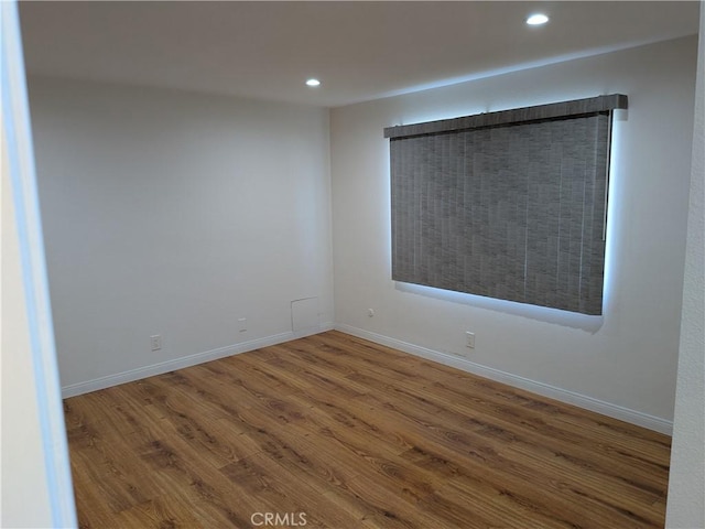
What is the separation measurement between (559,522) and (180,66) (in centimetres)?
348

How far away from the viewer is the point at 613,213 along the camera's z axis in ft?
10.9

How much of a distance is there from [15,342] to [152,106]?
4.21m

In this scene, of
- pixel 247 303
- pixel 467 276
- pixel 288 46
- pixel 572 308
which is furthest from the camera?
pixel 247 303

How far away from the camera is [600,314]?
3438 mm

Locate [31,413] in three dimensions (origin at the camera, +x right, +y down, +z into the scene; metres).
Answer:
(-0.30, 0.14, 0.47)

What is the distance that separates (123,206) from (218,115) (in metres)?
1.19

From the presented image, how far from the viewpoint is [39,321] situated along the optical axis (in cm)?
47

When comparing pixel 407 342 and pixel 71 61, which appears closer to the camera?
pixel 71 61

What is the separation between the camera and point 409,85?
4.18 metres

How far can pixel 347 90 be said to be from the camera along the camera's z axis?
431 cm

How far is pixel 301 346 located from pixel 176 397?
1479mm

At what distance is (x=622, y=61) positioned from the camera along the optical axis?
3213mm

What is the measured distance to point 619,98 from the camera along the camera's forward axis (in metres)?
3.18

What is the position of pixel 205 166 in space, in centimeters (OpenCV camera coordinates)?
(-132, -88, 454)

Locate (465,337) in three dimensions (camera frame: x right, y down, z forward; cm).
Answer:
(98, 63, 438)

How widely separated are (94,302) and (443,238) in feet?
9.57

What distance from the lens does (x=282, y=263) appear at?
520 centimetres

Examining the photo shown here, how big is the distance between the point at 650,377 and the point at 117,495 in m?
3.28

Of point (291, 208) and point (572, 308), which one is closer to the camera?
point (572, 308)

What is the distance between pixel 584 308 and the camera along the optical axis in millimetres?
3477

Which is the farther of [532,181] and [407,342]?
[407,342]

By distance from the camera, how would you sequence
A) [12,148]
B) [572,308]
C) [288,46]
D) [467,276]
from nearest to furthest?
[12,148]
[288,46]
[572,308]
[467,276]
